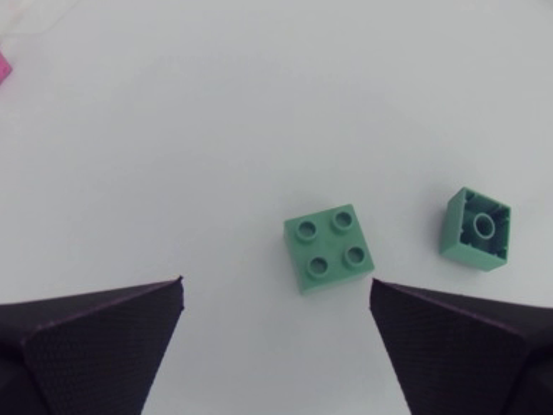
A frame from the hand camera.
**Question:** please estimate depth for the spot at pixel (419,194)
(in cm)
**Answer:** Around 16.3 centimeters.

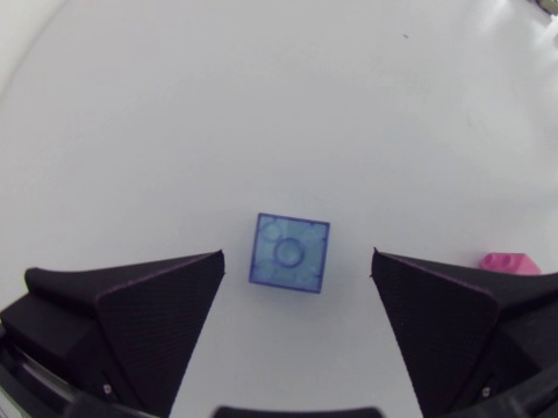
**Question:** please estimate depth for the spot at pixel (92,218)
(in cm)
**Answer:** Around 14.8 centimeters.

